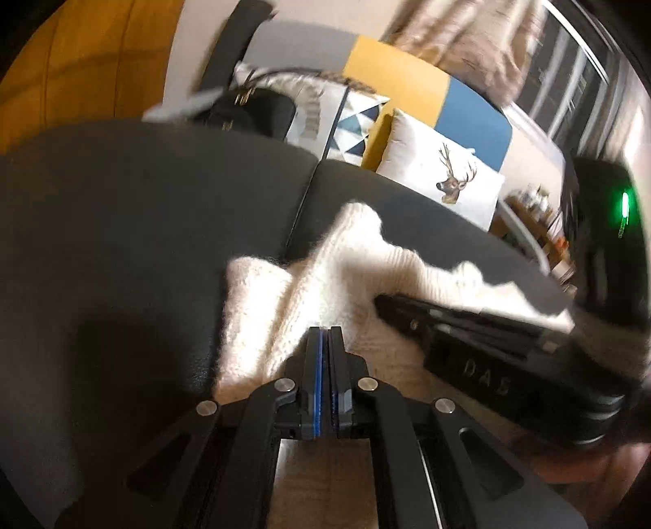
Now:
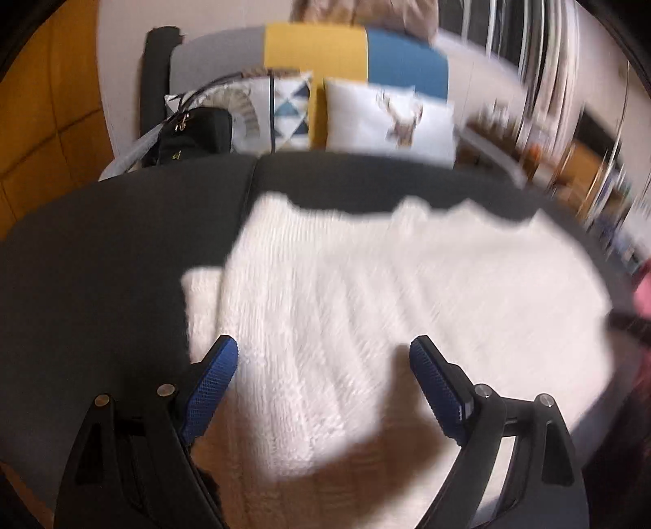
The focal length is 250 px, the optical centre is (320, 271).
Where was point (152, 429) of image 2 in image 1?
on the gripper
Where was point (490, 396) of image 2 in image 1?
on the gripper
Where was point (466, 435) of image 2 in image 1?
on the gripper
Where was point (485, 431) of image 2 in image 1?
on the gripper
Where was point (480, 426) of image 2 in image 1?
on the gripper
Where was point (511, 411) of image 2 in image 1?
on the gripper
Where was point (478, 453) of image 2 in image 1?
on the gripper
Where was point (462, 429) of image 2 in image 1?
on the gripper
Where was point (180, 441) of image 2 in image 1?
on the gripper
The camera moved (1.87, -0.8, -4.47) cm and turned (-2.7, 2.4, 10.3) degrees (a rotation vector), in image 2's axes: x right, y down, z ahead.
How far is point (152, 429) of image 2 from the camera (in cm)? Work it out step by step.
In image 1: it moves with the camera, so can't triangulate
Depth ≈ 4.6 cm
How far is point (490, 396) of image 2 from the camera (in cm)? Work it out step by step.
In image 1: it moves with the camera, so can't triangulate
Depth ≈ 6.1 cm
